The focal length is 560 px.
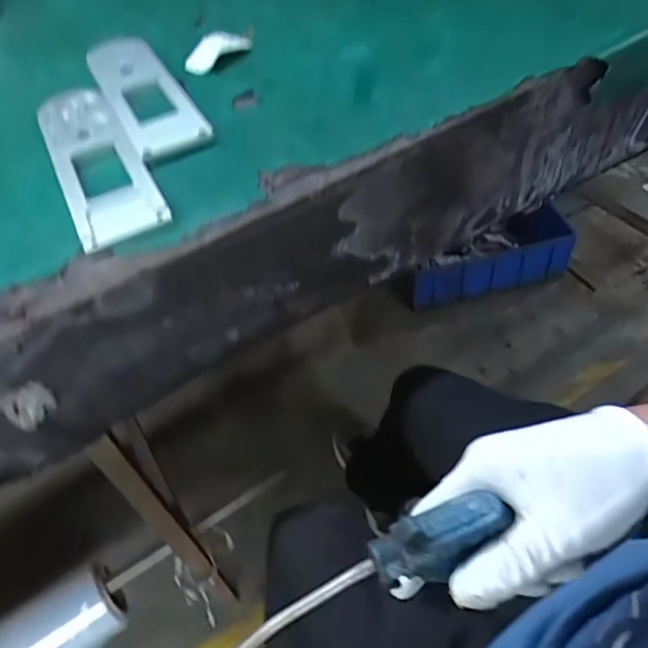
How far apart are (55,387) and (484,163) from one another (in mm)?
478

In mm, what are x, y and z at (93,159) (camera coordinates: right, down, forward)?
(-230, -164, 561)

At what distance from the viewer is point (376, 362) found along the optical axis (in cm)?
123.0

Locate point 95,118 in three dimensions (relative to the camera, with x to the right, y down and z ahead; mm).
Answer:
(-241, -217, 596)

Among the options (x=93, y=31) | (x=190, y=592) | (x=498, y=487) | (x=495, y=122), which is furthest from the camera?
(x=190, y=592)

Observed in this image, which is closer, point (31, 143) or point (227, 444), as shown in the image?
point (31, 143)

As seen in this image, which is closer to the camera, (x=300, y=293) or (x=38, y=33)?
(x=300, y=293)

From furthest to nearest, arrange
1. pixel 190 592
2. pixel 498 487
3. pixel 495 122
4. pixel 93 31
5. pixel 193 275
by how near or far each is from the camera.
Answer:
pixel 190 592 → pixel 93 31 → pixel 495 122 → pixel 193 275 → pixel 498 487

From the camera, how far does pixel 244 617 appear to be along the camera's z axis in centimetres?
95.4

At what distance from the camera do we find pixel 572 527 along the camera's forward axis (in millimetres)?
266

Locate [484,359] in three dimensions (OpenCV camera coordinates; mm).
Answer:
(362, 80, 1272)

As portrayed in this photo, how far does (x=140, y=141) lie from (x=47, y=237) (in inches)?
5.51

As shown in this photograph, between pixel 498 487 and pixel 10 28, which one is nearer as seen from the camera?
pixel 498 487

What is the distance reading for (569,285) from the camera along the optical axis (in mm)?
1273

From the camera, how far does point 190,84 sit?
613mm

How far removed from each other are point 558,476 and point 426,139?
375mm

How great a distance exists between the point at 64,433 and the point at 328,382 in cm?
73.7

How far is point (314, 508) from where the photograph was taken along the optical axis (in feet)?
2.044

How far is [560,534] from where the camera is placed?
10.49 inches

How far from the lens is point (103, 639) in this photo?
2.674 ft

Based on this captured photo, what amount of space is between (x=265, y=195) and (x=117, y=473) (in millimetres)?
350

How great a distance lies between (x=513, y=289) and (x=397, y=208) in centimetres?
80.5

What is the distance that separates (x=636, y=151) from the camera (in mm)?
750
